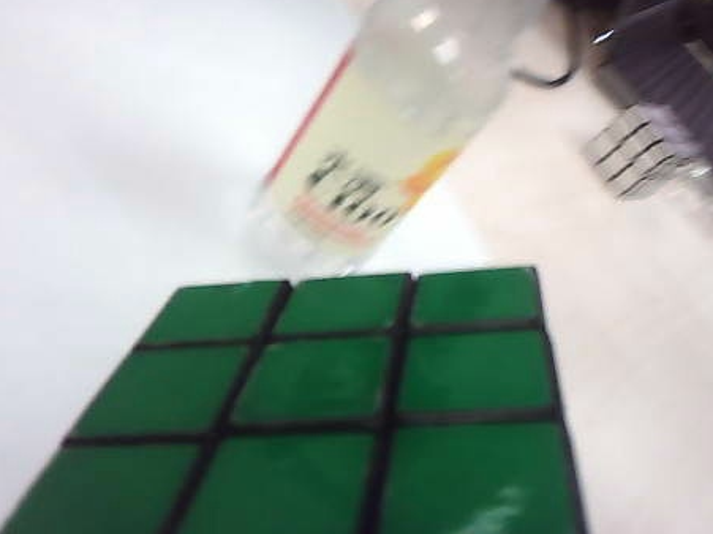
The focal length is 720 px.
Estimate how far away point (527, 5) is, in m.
0.255
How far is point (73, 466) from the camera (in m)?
0.077
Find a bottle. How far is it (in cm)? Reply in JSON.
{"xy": [421, 79], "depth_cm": 26.5}
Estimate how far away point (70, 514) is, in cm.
7.1
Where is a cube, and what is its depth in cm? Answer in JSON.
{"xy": [320, 470], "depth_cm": 7.1}
